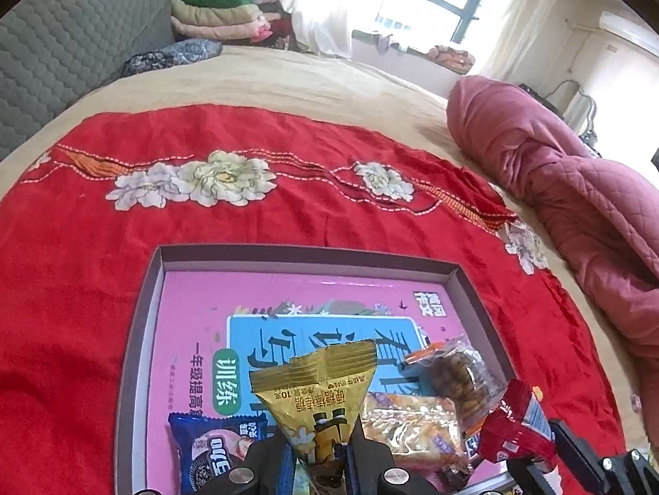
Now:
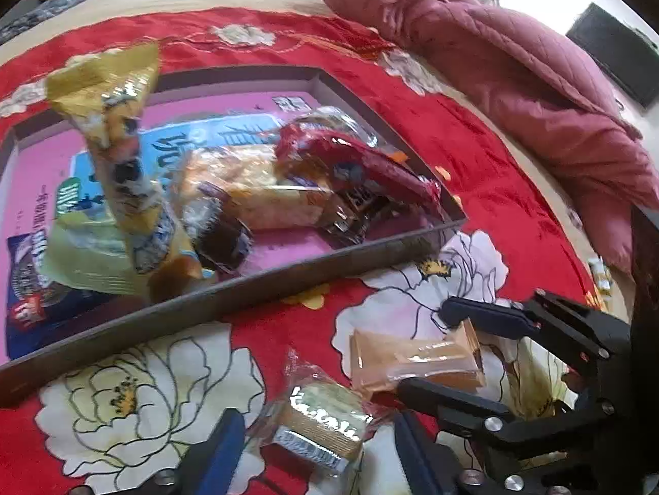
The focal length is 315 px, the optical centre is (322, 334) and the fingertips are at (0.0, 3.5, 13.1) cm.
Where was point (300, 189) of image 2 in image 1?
[442, 453]
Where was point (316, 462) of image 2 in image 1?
out of view
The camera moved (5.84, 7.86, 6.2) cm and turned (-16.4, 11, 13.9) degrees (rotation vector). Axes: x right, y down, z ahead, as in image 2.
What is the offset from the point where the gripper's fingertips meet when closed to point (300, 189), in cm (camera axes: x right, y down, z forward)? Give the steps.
Match in image 1: (442, 453)
Lens distortion: too large to triangulate
Depth by eye ≈ 14.6 cm
Right of the camera ≈ -1.1 cm
Down from the camera ≈ -7.2 cm
From the fingertips = (right, down, depth) − fingertips = (-1.1, -7.2, 14.6) − (0.0, 3.5, 13.1) = (-1.1, -10.7, 1.5) cm
Between the fingers? no
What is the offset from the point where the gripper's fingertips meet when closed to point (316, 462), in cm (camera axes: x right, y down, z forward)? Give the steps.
Match in image 1: out of view, so can't triangulate
Depth by eye ≈ 11.8 cm
Right of the camera ≈ -0.3 cm
Down from the camera ≈ 5.1 cm
From the fingertips = (right, down, depth) − fingertips = (-0.3, 5.1, 11.8) − (0.0, 3.5, 13.1) = (-0.3, 1.6, -1.3) cm
Between the fingers? maybe
